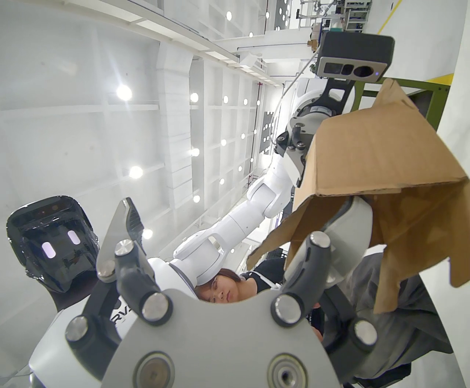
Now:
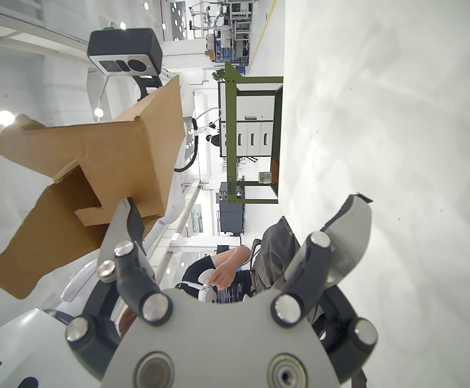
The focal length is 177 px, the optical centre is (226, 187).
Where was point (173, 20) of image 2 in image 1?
[277, 8]
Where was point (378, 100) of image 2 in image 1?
out of view
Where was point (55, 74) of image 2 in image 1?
[168, 59]
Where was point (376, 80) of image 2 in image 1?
out of view
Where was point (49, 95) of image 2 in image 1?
[160, 78]
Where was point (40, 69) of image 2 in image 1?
[156, 54]
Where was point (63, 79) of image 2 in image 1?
[173, 64]
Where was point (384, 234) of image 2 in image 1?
out of view
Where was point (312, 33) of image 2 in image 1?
out of view
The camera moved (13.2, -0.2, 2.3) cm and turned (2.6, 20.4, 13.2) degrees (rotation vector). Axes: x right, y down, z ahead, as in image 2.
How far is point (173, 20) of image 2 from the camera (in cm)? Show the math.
Same point in image 1: (277, 8)
Lens distortion: too large to triangulate
Depth by eye ≈ 540.5 cm
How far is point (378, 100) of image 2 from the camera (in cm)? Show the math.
Same point in image 1: out of view, so can't triangulate
Depth by eye ≈ 16.0 cm
